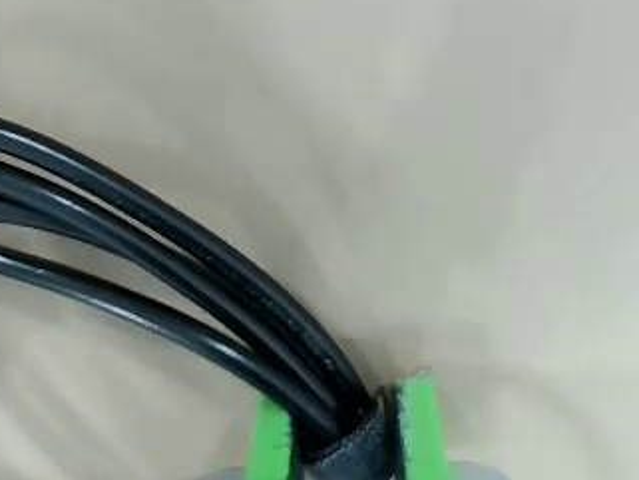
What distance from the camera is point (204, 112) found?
0.483ft

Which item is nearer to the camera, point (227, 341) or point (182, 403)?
point (227, 341)

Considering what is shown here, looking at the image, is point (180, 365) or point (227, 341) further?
point (180, 365)

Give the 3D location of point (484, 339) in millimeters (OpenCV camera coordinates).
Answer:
(36, 22, 155)

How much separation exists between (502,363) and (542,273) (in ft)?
0.072

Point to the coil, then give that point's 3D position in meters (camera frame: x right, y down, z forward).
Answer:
[14, 198], at (-0.057, -0.008, 0.127)

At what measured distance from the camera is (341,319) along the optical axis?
155mm

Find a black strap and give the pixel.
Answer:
(349, 443)

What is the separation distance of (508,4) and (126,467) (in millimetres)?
137

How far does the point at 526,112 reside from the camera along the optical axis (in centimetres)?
14.3

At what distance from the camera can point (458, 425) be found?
0.523 ft

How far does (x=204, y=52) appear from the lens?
14.4 cm

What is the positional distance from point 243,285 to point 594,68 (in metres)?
0.084

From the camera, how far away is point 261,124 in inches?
5.79

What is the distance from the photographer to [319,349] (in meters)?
0.140

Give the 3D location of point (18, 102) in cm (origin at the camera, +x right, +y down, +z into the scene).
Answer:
(-6.6, -3.0, 14.9)

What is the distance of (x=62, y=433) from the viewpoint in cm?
16.6

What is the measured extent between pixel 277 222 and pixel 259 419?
42 mm
